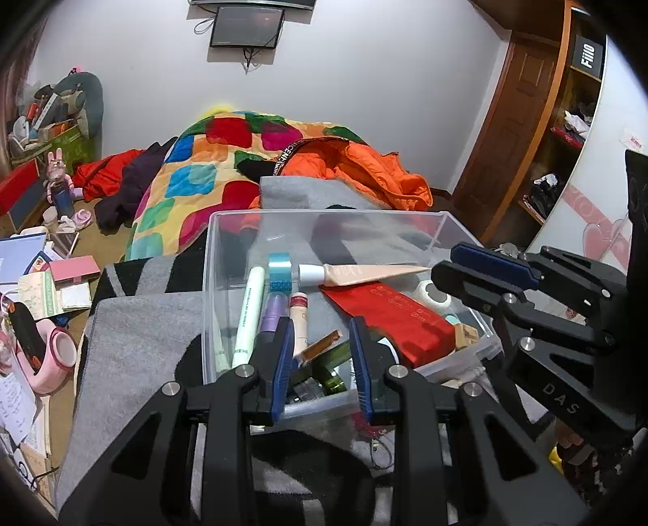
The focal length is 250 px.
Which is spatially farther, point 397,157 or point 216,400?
point 397,157

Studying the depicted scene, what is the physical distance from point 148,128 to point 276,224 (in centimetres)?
170.1

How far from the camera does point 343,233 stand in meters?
0.238

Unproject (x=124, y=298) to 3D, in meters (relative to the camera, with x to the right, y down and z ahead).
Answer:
(-0.183, 0.034, 0.172)

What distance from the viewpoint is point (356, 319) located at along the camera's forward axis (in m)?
0.115

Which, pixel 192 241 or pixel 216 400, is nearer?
pixel 216 400

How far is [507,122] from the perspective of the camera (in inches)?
57.08

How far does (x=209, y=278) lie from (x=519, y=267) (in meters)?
0.181

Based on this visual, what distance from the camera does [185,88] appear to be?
3.572 ft

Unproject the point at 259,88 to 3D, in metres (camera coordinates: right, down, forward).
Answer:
(-0.411, -1.101, 1.265)

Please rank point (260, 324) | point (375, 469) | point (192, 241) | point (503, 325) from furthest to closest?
point (192, 241)
point (260, 324)
point (375, 469)
point (503, 325)

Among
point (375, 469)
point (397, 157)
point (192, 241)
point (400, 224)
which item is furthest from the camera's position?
point (397, 157)

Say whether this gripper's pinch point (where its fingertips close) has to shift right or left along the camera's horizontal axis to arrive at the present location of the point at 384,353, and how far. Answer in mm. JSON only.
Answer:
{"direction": "right", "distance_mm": 23}

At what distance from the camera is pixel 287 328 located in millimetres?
107

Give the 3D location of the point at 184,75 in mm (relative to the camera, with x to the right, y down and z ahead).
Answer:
(-859, -1144, 1019)

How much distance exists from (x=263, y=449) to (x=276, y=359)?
95 millimetres

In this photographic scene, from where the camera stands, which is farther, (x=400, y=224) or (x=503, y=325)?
(x=400, y=224)

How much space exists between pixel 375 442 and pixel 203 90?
1754 mm

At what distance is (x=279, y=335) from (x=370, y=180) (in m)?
0.456

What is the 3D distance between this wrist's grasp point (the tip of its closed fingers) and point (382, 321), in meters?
0.084

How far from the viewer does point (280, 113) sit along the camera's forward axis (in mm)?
1439

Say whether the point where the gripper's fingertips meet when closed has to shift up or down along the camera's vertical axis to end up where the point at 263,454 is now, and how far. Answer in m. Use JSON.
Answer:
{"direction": "down", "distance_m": 0.089}

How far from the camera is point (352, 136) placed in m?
0.867

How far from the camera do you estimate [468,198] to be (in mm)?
2059

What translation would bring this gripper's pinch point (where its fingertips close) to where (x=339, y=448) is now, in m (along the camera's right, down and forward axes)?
(0.010, 0.092, 0.002)

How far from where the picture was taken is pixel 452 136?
1871mm

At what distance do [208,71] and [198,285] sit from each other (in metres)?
1.571
